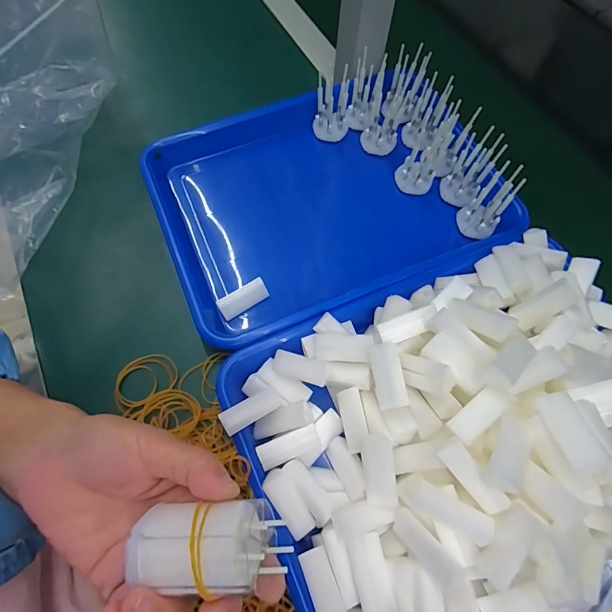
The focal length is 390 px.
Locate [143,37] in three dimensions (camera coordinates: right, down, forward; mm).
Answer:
(-233, -386, 566)

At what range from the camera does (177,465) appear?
20.3cm

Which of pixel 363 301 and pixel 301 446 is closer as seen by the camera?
pixel 301 446

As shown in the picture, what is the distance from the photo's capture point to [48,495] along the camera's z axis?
0.206 meters

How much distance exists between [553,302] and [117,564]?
1.061ft

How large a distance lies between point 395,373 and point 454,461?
0.217ft

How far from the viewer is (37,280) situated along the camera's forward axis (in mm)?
365

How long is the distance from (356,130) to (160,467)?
0.395 m

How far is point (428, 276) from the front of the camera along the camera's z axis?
346mm

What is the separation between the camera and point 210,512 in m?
0.185

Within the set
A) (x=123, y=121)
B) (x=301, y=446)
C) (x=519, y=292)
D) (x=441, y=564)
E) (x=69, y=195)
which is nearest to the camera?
(x=441, y=564)

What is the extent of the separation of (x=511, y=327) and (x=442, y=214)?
19.2 centimetres

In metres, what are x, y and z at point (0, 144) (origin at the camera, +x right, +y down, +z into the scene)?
(-0.324, -0.171, 0.416)

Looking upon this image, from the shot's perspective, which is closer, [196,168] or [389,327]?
[389,327]

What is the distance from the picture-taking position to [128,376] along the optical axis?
0.329 meters

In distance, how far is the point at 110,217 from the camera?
40.2 centimetres

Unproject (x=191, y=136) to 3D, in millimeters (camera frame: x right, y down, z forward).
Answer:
(-122, -180, 418)

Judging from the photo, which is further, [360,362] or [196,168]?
[196,168]

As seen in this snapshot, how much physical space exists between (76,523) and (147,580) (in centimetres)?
5.8

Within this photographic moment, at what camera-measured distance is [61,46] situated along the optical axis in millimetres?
390

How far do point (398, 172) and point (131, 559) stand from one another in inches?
15.35

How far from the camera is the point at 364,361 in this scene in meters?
0.296

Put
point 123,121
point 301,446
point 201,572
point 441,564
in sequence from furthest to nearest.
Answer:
1. point 123,121
2. point 301,446
3. point 441,564
4. point 201,572
